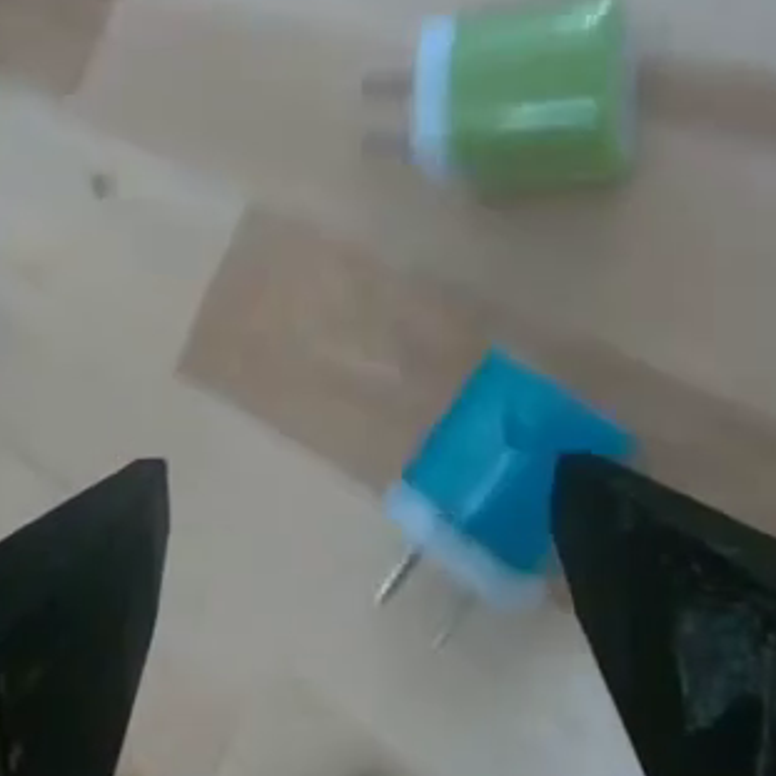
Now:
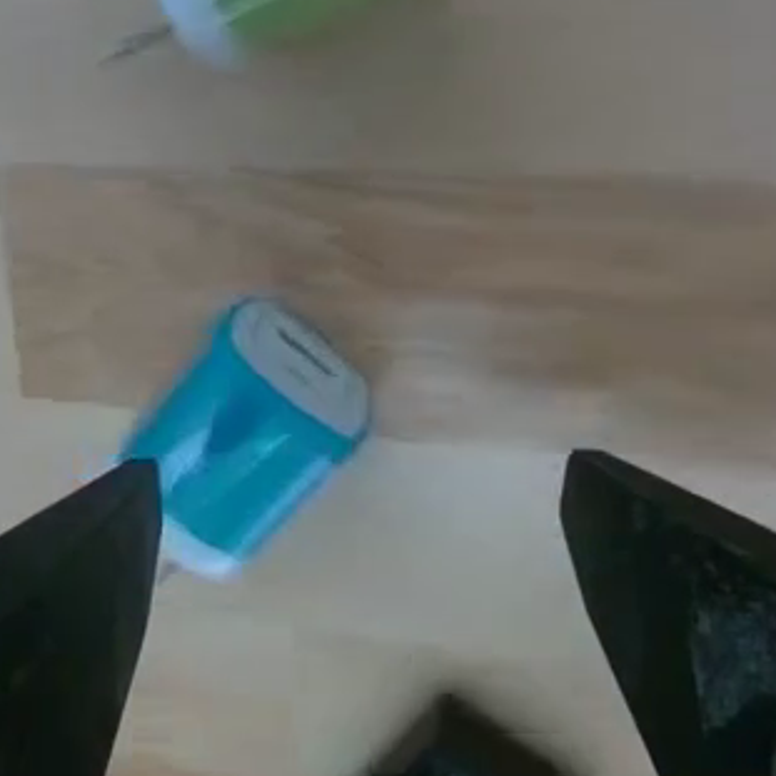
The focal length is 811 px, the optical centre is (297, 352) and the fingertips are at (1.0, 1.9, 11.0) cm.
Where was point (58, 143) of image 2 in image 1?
[297, 201]
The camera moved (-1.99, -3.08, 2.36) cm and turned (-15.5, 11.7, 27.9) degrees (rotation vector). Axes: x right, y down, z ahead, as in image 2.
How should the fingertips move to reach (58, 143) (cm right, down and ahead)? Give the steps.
Match in image 1: (297, 201)
Lens distortion: small
With the camera's turn undone = (297, 201) rotated by (15.5, -11.7, -27.9) degrees = (-11, 19)
Shift in y = 19 - 143 = -124 px
Pixels from centre = 19 - 352 = -333 px
Depth = (focal length * move down - pixels from centre * move ahead) / shift = (811 * (-3.08) - (-333) * 2.36) / (-124) = (-2497.88 - (-785.88)) / (-124) = -1712 / (-124) = 13.8 cm
Right of the camera = (x - centre x) * depth / focal length = (58 - 297) * 13.8 / 811 = -4.1 cm
Down from the camera = (y - centre y) * depth / focal length = (143 - 352) * 13.8 / 811 = -3.6 cm
From the fingertips = (right, down, depth) - fingertips = (-4.1, -3.6, 13.8) - (1.0, 1.9, 11.0) = (-5.1, -5.5, 2.8) cm
If I closed now, would that point be between the fingertips? no
